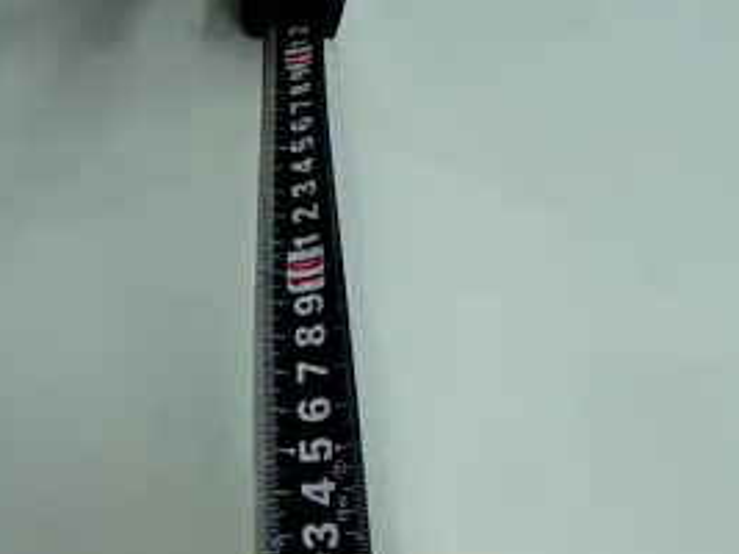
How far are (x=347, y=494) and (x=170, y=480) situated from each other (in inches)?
1.84

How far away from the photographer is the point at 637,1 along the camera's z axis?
291 mm

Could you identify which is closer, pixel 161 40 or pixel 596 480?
pixel 596 480

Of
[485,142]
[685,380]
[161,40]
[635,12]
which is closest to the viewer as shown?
[685,380]

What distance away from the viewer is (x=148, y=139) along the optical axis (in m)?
0.195

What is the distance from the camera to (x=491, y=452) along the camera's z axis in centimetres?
14.3

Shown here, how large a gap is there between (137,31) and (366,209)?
146mm

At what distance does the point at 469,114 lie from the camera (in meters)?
0.213

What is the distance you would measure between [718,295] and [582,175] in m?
0.064

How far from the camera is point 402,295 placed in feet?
0.547

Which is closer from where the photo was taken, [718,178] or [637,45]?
[718,178]

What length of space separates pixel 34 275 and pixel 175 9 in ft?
0.495

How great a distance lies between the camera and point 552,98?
22.5 cm

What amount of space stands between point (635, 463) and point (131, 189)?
6.93 inches

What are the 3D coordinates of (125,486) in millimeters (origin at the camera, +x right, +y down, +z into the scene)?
(-61, 51, 130)

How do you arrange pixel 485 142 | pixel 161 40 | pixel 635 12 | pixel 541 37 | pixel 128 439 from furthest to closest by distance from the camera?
pixel 635 12, pixel 541 37, pixel 161 40, pixel 485 142, pixel 128 439

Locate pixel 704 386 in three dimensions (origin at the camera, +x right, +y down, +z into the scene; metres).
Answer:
(0.105, 0.031, 0.159)

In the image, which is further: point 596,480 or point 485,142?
point 485,142

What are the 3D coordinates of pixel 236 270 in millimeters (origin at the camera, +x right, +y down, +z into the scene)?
(-38, -2, 167)

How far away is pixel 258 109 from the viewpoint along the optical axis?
20.6 cm

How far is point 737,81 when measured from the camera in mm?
260

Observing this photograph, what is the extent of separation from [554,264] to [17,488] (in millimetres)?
169

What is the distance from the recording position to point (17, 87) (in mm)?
212
